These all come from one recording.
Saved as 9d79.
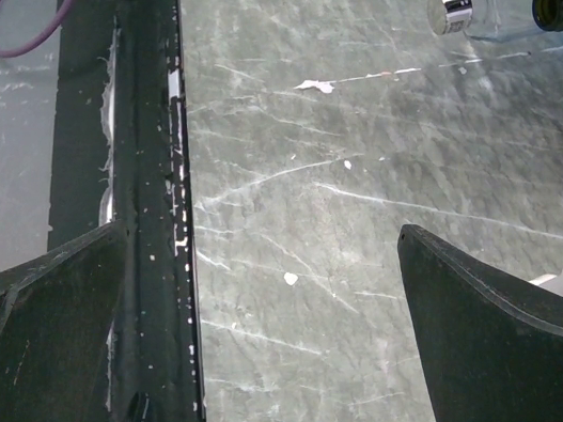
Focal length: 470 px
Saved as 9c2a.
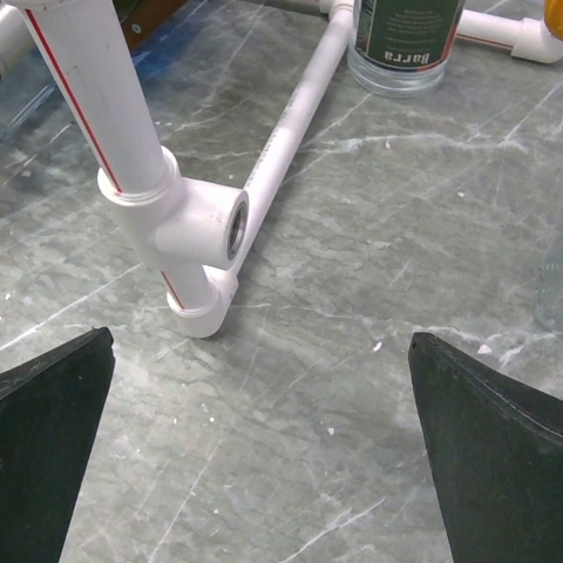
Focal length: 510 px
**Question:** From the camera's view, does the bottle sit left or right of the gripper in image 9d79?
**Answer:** right

